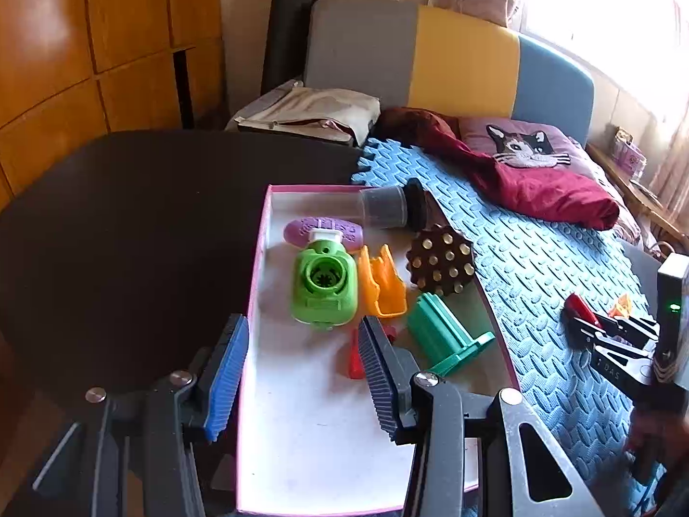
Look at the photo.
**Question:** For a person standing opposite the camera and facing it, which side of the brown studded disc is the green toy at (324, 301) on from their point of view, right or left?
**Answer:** Right

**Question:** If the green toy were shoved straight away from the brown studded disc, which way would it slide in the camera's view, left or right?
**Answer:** Left

